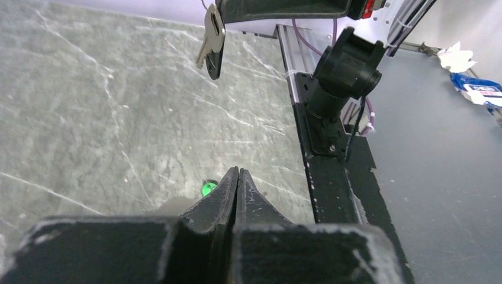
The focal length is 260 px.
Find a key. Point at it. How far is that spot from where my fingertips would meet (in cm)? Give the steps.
Where the fingertips would meet: pixel (239, 173), depth ≈ 14.9 cm
Key: pixel (213, 41), depth ≈ 15.1 cm
Ahead = object depth − fingertip depth = 15.1 − 14.9 = 0.2 cm
Right of the fingertips ≈ -1.6 cm
Down from the fingertips ≈ -7.8 cm
Straight-line distance = √(ahead² + right² + down²) = √(0.2² + (-1.6)² + (-7.8)²) = 8.0 cm
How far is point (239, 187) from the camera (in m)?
0.110
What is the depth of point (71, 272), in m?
0.030
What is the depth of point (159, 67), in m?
0.463
